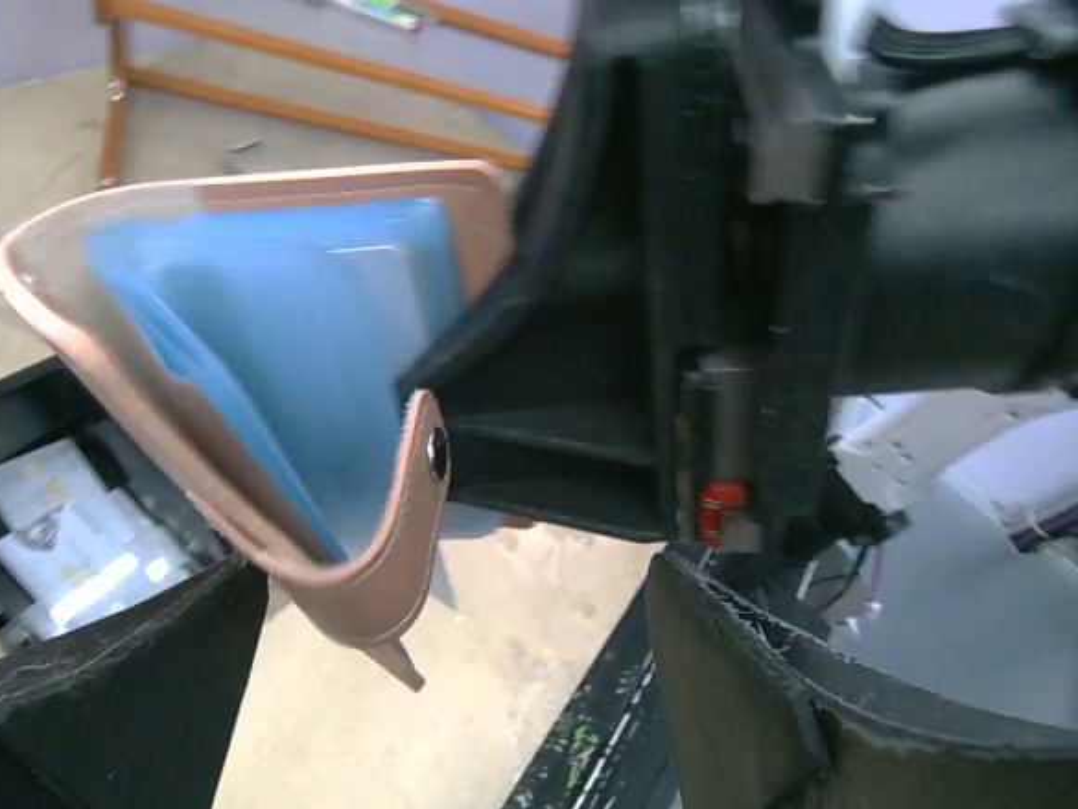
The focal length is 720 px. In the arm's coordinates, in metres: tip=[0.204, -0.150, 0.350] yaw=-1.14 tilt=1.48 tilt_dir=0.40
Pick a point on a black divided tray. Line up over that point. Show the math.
Black divided tray: pixel (35, 406)
Going straight down, the gripper lands at: (458, 569)
Offset right in the image ~ -0.186 m
Offset up in the image ~ 0.210 m
Image right, in the arm's axes = (cos(yaw), sin(yaw)) = (cos(-1.14), sin(-1.14)) = (0.418, -0.909)
Image up, in the arm's axes = (-sin(yaw), cos(yaw)) = (0.909, 0.418)
Move = offset right * image right + offset up * image up = -0.186 * (0.418, -0.909) + 0.210 * (0.909, 0.418) = (0.113, 0.257) m
Target = tip + move = (0.204, -0.150) + (0.113, 0.257) = (0.317, 0.107) m
Length of the move = sqrt(0.113**2 + 0.257**2) = 0.281 m
Already lined up (within 0.02 m)? 0.281 >= 0.02, so no
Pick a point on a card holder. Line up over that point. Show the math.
Card holder: pixel (363, 597)
Going straight down, the gripper lands at: (458, 569)
Offset right in the image ~ -0.020 m
Offset up in the image ~ -0.013 m
Image right, in the arm's axes = (cos(yaw), sin(yaw)) = (cos(-1.14), sin(-1.14)) = (0.418, -0.909)
Image up, in the arm's axes = (-sin(yaw), cos(yaw)) = (0.909, 0.418)
Move = offset right * image right + offset up * image up = -0.020 * (0.418, -0.909) + (-0.013) * (0.909, 0.418) = (-0.020, 0.013) m
Target = tip + move = (0.204, -0.150) + (-0.020, 0.013) = (0.184, -0.137) m
Length of the move = sqrt((-0.020)**2 + 0.013**2) = 0.024 m
Already lined up (within 0.02 m)? 0.024 >= 0.02, so no
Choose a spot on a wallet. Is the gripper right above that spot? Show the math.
Wallet: pixel (240, 317)
Going straight down, the gripper lands at: (458, 569)
Offset right in the image ~ -0.053 m
Offset up in the image ~ 0.036 m
Image right, in the arm's axes = (cos(yaw), sin(yaw)) = (cos(-1.14), sin(-1.14)) = (0.418, -0.909)
Image up, in the arm's axes = (-sin(yaw), cos(yaw)) = (0.909, 0.418)
Move = offset right * image right + offset up * image up = -0.053 * (0.418, -0.909) + 0.036 * (0.909, 0.418) = (0.011, 0.063) m
Target = tip + move = (0.204, -0.150) + (0.011, 0.063) = (0.215, -0.087) m
Length of the move = sqrt(0.011**2 + 0.063**2) = 0.064 m
Lined up (within 0.02 m)? 0.064 >= 0.02, so no
